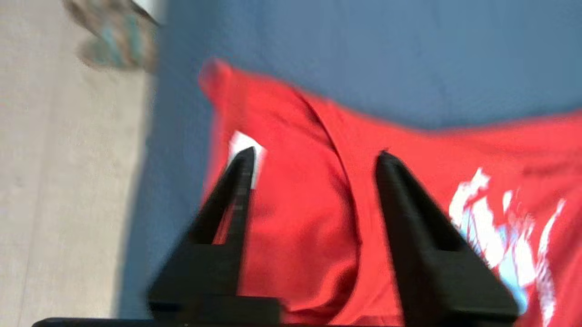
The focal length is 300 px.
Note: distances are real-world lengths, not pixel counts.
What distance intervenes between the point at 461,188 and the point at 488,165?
0.159ft

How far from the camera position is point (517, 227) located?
319mm

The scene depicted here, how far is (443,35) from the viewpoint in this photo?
298 mm

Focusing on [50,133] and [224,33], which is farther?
[50,133]

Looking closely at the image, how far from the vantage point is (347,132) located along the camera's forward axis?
0.812ft

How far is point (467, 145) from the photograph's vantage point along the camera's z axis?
0.973ft

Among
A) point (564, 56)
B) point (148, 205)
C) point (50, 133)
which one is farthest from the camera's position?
point (50, 133)

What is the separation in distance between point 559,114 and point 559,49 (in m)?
0.085

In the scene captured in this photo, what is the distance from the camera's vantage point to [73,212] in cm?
64.4

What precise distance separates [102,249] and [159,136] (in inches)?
23.34

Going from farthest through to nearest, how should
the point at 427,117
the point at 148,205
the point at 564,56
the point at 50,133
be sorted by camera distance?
the point at 50,133
the point at 564,56
the point at 427,117
the point at 148,205

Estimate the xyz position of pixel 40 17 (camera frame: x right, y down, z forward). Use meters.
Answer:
(-0.553, -0.332, 0.652)

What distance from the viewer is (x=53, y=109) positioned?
643mm

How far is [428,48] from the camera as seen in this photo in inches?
11.37

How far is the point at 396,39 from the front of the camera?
0.274 metres

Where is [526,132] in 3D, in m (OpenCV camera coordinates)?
(0.271, -0.040, 0.337)

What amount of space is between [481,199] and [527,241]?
3.18 inches

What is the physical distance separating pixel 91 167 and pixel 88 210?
95mm

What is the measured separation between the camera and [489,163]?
0.311 meters

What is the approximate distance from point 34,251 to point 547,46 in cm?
99.1

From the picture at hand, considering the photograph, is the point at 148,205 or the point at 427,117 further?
the point at 427,117

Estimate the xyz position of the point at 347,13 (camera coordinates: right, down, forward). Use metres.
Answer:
(0.048, -0.132, 0.253)

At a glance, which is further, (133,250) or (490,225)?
(490,225)
